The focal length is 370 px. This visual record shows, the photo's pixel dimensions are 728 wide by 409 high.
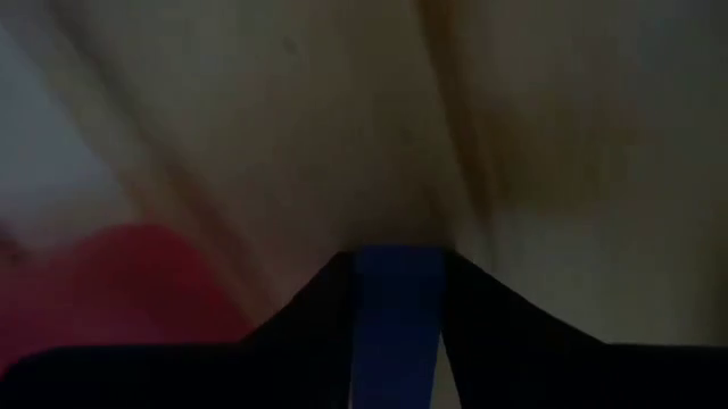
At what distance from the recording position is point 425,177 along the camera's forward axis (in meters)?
0.100

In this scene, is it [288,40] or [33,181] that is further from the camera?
[33,181]

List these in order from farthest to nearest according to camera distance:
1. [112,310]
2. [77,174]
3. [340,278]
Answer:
[112,310] → [77,174] → [340,278]

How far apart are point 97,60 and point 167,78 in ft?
0.059

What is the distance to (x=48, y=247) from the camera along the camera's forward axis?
11.9 cm

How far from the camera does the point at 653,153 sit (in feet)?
0.303

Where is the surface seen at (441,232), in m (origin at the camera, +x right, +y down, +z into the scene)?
(0.022, 0.007, 0.107)

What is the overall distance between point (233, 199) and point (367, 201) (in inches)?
1.54

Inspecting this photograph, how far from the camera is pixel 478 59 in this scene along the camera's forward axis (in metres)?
0.086

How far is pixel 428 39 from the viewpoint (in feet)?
0.277

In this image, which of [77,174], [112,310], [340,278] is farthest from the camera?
[112,310]

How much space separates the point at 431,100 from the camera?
0.297ft

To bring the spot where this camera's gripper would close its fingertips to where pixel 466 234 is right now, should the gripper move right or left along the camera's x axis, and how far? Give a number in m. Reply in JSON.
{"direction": "right", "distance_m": 0.019}

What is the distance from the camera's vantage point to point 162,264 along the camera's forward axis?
4.66 inches

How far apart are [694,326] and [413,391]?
91mm

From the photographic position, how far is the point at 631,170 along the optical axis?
0.310ft

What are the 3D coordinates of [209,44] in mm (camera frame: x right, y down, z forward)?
(-38, -40, 88)

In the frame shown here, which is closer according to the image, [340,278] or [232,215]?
[340,278]

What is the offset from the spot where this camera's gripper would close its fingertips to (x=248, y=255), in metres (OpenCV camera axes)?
(-0.047, -0.004, 0.005)

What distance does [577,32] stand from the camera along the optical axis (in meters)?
0.082

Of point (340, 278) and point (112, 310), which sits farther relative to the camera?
point (112, 310)

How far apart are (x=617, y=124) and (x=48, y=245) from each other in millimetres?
171

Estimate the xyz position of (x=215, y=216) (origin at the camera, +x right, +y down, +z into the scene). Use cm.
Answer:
(-4.5, 0.3, 11.0)

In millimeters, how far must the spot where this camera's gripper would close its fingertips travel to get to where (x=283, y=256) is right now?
36

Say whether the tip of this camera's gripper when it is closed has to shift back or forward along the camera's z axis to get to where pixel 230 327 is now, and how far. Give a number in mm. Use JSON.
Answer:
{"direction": "forward", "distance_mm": 19}

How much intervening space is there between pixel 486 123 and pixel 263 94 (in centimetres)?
5.7

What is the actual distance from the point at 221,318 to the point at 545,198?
4.35 inches
